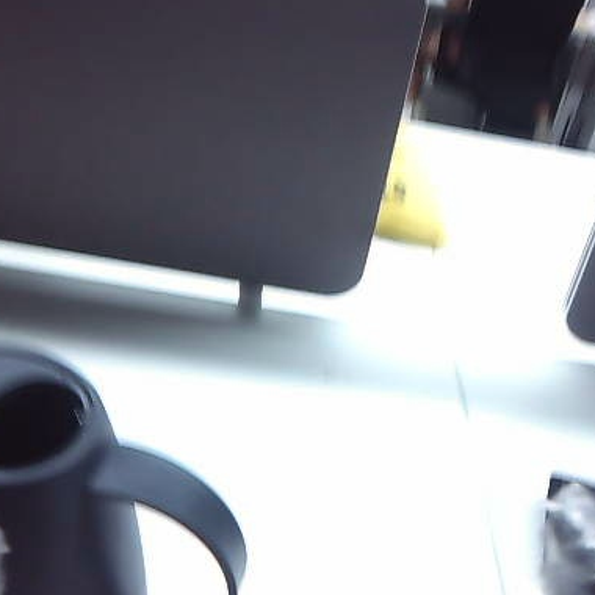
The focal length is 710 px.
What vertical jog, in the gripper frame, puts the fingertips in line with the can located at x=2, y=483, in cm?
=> down: 12.9
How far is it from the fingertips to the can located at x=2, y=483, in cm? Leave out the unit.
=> 20.8
